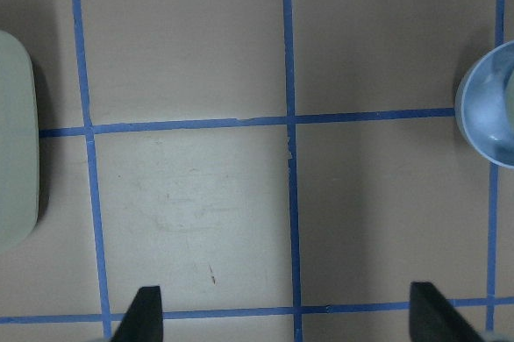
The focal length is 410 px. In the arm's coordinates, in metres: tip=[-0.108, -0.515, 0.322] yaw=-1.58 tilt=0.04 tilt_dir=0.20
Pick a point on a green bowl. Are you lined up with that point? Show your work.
Green bowl: at (513, 92)
Going straight down, the gripper lands at: (266, 173)
Gap right in the picture ~ 0.246 m
Gap up in the picture ~ 0.087 m
Picture right, in the arm's axes = (cos(yaw), sin(yaw)) = (cos(-1.58), sin(-1.58)) = (-0.009, -1.000)
Picture up, in the arm's axes = (-sin(yaw), cos(yaw)) = (1.000, -0.009)
Move = gap right * picture right + gap up * picture up = 0.246 * (-0.009, -1.000) + 0.087 * (1.000, -0.009) = (0.085, -0.247) m
Target = tip + move = (-0.108, -0.515) + (0.085, -0.247) = (-0.023, -0.762) m
Distance to move = sqrt(0.085**2 + (-0.247)**2) = 0.261 m
Lined up (within 0.02 m)? 0.261 >= 0.02, so no
